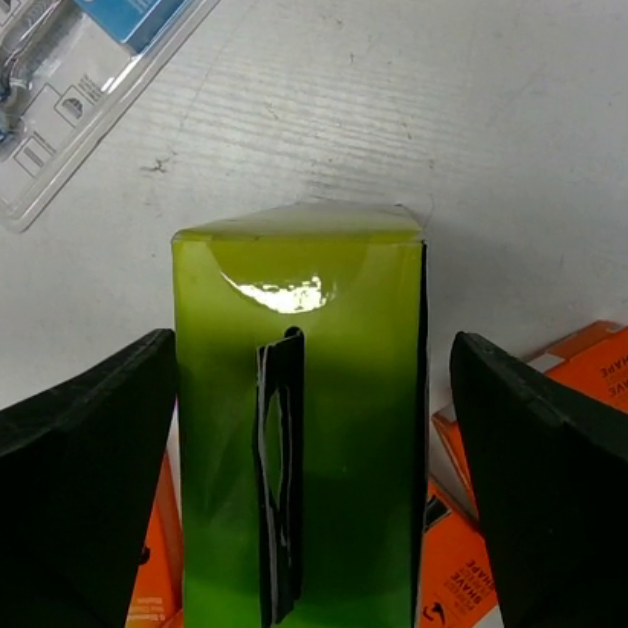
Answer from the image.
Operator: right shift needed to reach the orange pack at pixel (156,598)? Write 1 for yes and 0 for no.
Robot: 0
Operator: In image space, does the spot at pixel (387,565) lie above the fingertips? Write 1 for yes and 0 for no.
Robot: 0
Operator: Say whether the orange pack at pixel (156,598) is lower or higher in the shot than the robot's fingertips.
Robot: lower
